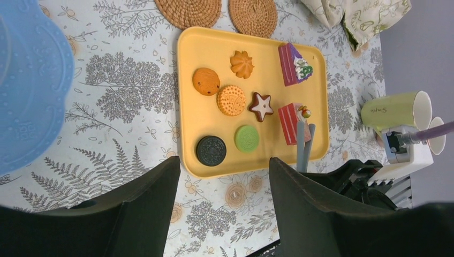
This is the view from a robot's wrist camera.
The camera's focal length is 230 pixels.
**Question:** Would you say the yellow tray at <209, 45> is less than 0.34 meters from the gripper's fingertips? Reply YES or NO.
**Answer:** YES

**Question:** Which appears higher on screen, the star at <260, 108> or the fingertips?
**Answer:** the star at <260, 108>

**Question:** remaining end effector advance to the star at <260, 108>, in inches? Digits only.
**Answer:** 7.7

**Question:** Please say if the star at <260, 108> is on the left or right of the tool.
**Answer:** right

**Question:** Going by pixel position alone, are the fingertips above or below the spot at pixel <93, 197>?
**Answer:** above

